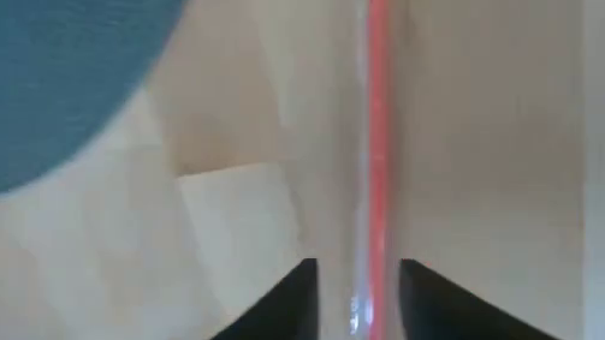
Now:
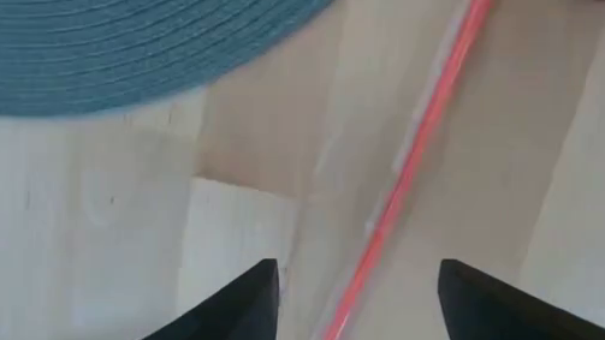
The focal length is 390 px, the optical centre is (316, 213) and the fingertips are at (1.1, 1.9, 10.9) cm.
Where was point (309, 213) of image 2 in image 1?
[297, 166]
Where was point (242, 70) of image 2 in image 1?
[167, 51]
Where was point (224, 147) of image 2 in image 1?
[189, 137]
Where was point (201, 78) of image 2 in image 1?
[136, 78]
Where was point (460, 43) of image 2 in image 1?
out of view
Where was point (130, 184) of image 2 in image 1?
[127, 208]
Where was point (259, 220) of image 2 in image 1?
[253, 195]
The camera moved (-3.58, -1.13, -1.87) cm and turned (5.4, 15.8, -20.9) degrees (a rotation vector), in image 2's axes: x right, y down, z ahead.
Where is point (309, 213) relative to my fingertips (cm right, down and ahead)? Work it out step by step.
In image 1: (297, 166)
Lens distortion: small
Corrected for the turn = (297, 166) rotated by (-5.4, -15.8, 20.9) degrees = (200, 177)
Parallax in x = 200 - 309 = -109 px
Pixels from centre = 200 - 316 = -116 px
Depth = (focal length * move right - pixels from centre * move ahead) / parallax = (390 * (-3.58) - (-116) * (-1.87)) / (-109) = (-1396.2 - 216.92) / (-109) = -1613.12 / (-109) = 14.8 cm
Right of the camera = (x - centre x) * depth / focal length = (309 - 316) * 14.8 / 390 = -0.3 cm
Down from the camera = (y - centre y) * depth / focal length = (213 - 213) * 14.8 / 390 = 0.0 cm
From the fingertips = (right, down, depth) - fingertips = (-0.3, 0.0, 14.8) - (1.1, 1.9, 10.9) = (-1.4, -1.9, 3.9) cm
Between the fingers? no
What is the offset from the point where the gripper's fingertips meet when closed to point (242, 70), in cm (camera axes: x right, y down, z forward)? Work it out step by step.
In image 1: (167, 51)
Lens distortion: small
Corrected for the turn = (167, 51) rotated by (-5.4, -15.8, 20.9) degrees = (111, 8)
Parallax in x = 111 - 242 = -131 px
Pixels from centre = 111 - 316 = -205 px
Depth = (focal length * move right - pixels from centre * move ahead) / parallax = (390 * (-3.58) - (-205) * (-1.87)) / (-131) = (-1396.2 - 383.35) / (-131) = -1779.55 / (-131) = 13.6 cm
Right of the camera = (x - centre x) * depth / focal length = (242 - 316) * 13.6 / 390 = -2.6 cm
Down from the camera = (y - centre y) * depth / focal length = (70 - 213) * 13.6 / 390 = -5.0 cm
From the fingertips = (right, down, depth) - fingertips = (-2.6, -5.0, 13.6) - (1.1, 1.9, 10.9) = (-3.7, -6.9, 2.7) cm
Between the fingers? no
